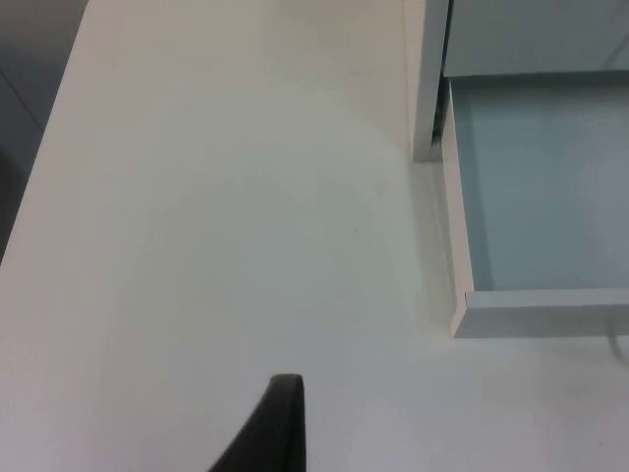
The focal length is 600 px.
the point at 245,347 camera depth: 0.457 m
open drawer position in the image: 462,295
